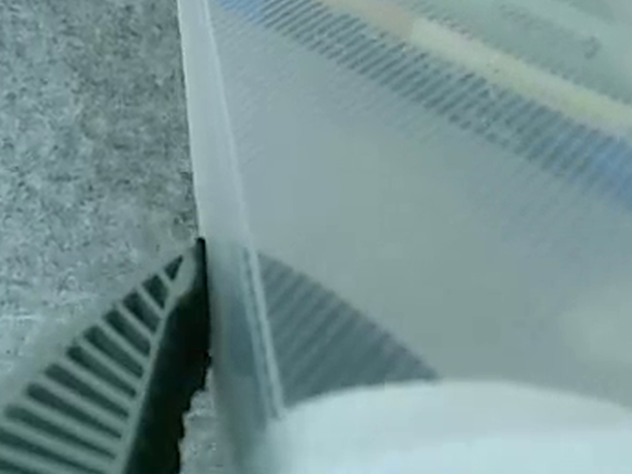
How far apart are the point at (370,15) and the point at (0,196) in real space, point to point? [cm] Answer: Approx. 13.5 centimetres
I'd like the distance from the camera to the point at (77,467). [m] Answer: Approx. 0.072 metres
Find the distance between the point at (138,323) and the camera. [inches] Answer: Approx. 3.6 inches
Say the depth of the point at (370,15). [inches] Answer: Approx. 7.4 inches
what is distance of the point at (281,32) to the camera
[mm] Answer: Approx. 184 millimetres
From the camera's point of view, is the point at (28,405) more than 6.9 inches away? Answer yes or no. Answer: No
